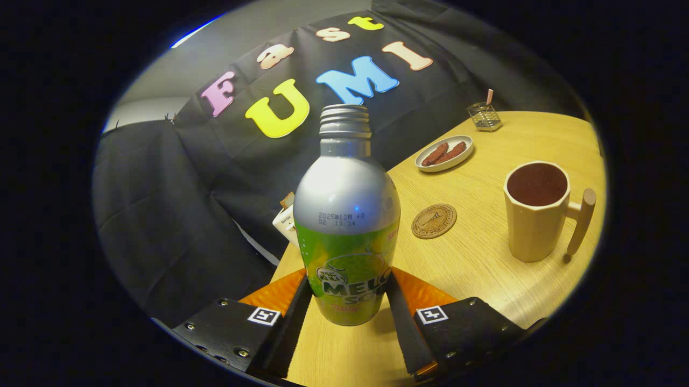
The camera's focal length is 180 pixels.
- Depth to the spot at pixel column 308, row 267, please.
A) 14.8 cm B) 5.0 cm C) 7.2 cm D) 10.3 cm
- D
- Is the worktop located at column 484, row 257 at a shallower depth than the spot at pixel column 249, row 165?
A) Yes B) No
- A
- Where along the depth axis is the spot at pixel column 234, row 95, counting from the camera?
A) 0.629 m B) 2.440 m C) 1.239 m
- A
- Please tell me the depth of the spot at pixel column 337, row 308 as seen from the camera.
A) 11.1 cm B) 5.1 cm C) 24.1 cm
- A
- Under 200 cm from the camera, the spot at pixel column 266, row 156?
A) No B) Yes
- B
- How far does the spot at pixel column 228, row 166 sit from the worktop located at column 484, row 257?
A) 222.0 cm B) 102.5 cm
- B
